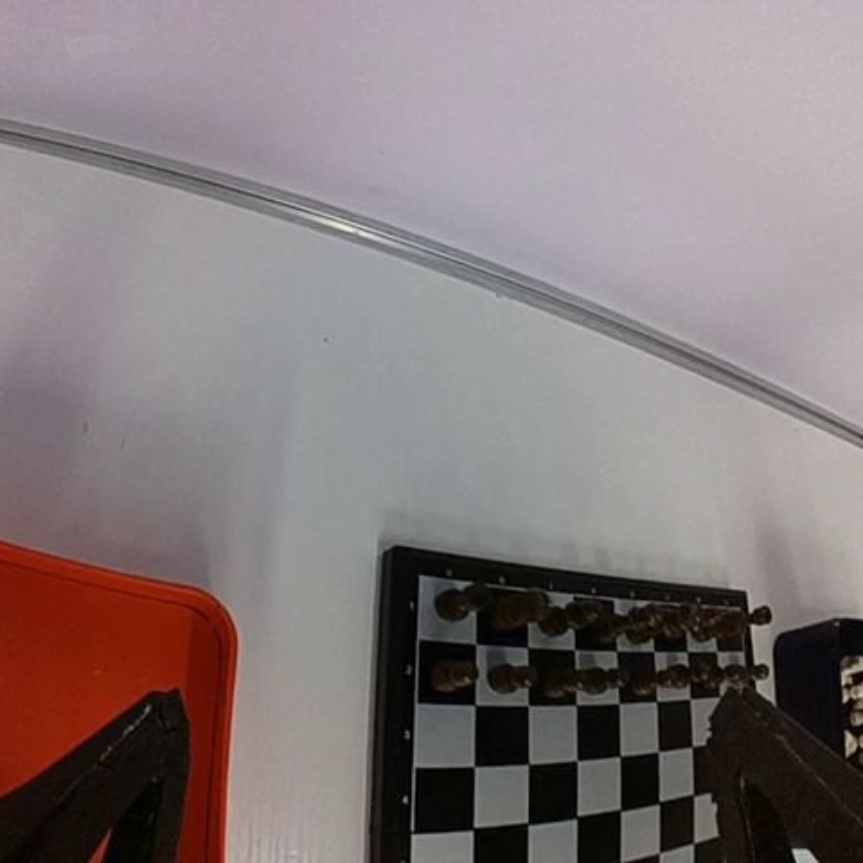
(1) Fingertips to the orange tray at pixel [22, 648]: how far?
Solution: The orange tray at pixel [22, 648] sits 221 mm from the gripper's fingertips.
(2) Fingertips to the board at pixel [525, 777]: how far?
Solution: The board at pixel [525, 777] sits 225 mm from the gripper's fingertips.
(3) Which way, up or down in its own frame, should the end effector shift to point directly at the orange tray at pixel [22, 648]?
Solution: To aim directly at the orange tray at pixel [22, 648], the end effector must shift, in its own frame, down.
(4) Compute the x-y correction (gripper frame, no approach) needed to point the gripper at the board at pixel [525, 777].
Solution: To center the board at pixel [525, 777] on the tool axis, the gripper moves 38 mm right and 194 mm down.
